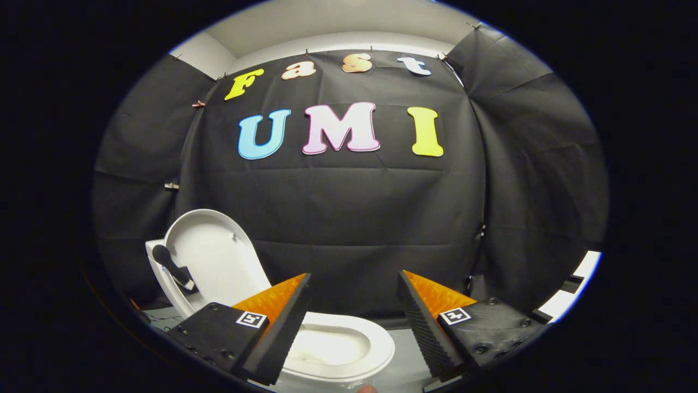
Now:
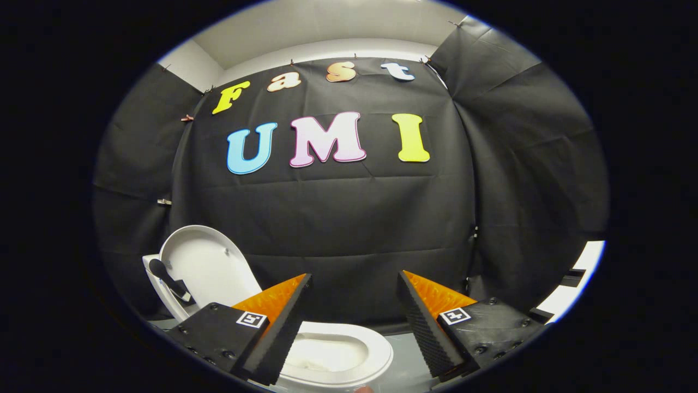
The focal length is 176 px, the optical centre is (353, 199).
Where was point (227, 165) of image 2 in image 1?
[238, 150]
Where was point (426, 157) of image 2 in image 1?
[440, 152]
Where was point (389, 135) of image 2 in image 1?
[404, 127]
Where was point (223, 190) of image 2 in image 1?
[233, 175]
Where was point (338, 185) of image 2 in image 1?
[350, 175]
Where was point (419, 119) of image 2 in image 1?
[434, 114]
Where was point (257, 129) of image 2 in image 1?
[270, 115]
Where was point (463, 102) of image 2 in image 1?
[479, 100]
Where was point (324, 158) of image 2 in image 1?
[337, 147]
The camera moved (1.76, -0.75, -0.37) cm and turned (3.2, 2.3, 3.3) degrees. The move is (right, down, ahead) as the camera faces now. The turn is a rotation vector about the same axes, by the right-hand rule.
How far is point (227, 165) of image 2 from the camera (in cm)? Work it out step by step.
In image 1: (238, 150)
Lens distortion: too large to triangulate
Estimated depth ≈ 76.0 cm
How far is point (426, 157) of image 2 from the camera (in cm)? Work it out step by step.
In image 1: (440, 152)
Lens distortion: too large to triangulate
Estimated depth ≈ 77.1 cm
